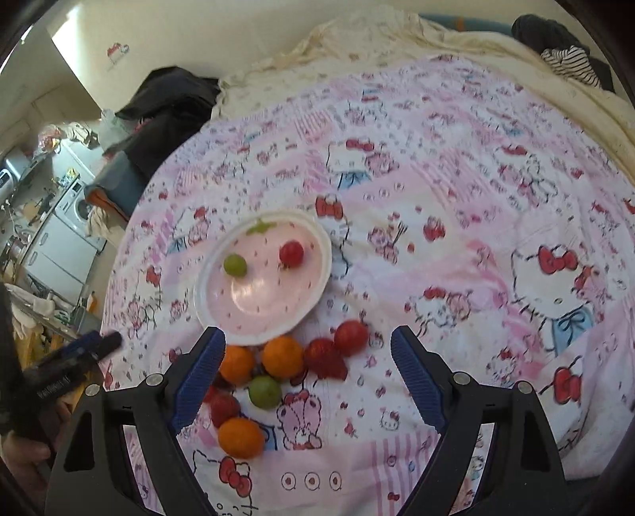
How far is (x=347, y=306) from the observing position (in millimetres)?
251

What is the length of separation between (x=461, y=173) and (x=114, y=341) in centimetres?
43.6

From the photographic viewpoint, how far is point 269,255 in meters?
0.341

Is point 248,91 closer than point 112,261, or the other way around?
point 248,91

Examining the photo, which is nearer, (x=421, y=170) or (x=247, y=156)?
(x=421, y=170)

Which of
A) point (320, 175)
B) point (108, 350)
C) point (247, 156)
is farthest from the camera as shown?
point (247, 156)

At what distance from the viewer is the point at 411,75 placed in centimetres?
51.3

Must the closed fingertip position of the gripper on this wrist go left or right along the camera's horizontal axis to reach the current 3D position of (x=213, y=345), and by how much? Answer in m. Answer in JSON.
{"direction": "left", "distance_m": 0.043}

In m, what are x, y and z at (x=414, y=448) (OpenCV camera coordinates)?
(0.085, 0.147, 0.140)

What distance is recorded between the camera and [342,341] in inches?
8.51

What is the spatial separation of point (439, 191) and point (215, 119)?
0.856m

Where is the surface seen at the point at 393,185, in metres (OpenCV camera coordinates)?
(0.115, -0.104, 0.302)

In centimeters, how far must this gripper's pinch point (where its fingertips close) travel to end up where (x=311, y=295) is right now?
14.6

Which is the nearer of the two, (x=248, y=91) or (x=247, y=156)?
(x=247, y=156)

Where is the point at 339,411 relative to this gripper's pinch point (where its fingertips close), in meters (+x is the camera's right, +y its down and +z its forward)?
(0.027, 0.093, 0.057)

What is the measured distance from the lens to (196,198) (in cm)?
48.0

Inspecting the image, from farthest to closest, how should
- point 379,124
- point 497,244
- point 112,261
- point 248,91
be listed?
point 112,261 > point 248,91 > point 379,124 > point 497,244

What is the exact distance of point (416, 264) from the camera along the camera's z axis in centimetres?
24.7

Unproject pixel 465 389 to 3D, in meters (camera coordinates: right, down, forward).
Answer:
(0.052, 0.042, 0.061)

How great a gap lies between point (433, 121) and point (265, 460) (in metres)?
0.553

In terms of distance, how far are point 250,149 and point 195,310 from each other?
401 mm

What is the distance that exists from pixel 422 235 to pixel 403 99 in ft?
1.268

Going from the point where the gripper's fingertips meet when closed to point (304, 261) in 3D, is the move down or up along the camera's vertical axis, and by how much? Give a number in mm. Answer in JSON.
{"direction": "up", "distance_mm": 40}

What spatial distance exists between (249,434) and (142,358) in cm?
22.4

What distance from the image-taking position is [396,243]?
0.267m

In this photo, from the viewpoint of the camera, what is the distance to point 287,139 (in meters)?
0.488

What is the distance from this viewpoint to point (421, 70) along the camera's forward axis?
0.522 metres
